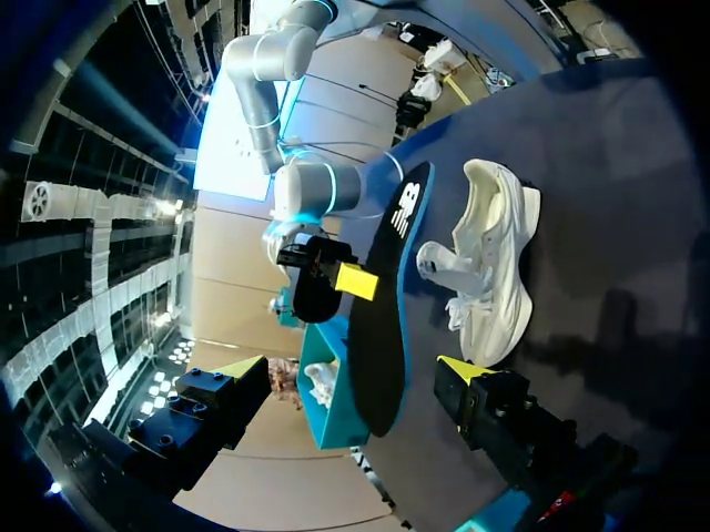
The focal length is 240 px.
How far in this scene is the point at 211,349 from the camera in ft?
7.84

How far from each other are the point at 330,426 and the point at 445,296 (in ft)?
1.36

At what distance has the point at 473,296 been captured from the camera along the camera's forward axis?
0.837ft

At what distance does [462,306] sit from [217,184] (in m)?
1.87

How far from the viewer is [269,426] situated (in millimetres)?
1836

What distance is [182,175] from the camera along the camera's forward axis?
4.28 meters

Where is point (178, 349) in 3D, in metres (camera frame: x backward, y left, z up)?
(-4.912, 4.854, -2.168)

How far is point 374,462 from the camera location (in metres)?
0.48

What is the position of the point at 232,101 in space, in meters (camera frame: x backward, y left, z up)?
(-1.176, 0.859, 1.215)

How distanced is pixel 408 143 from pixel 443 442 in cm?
79.3

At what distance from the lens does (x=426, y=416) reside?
38.8cm

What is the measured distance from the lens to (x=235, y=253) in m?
2.18

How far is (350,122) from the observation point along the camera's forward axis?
205.8 cm

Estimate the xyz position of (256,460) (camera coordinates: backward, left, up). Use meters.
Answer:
(-1.334, 0.789, -1.552)

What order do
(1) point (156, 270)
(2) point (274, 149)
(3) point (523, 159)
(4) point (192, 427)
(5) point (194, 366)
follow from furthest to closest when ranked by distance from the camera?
(1) point (156, 270), (5) point (194, 366), (2) point (274, 149), (3) point (523, 159), (4) point (192, 427)

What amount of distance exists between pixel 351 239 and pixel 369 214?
17.1cm

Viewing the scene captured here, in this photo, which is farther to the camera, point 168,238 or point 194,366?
point 168,238

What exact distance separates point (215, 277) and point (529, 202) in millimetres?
2599

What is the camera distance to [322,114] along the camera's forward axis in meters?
1.95

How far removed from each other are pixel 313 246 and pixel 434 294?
0.29 meters

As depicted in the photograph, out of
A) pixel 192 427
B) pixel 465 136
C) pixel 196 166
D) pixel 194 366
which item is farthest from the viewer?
pixel 194 366

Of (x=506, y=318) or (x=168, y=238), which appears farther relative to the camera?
(x=168, y=238)

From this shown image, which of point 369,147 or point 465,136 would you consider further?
point 369,147
